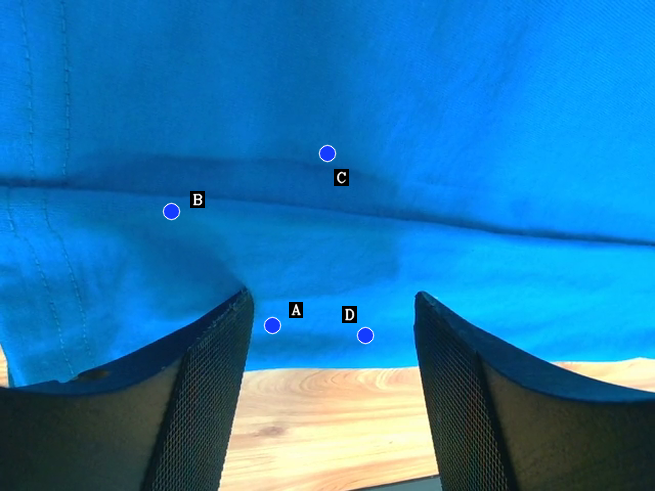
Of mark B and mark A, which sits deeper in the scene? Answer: mark A
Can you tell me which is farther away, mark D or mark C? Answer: mark D
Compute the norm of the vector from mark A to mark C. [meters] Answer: around 0.077 m
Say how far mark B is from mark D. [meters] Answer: around 0.105 m
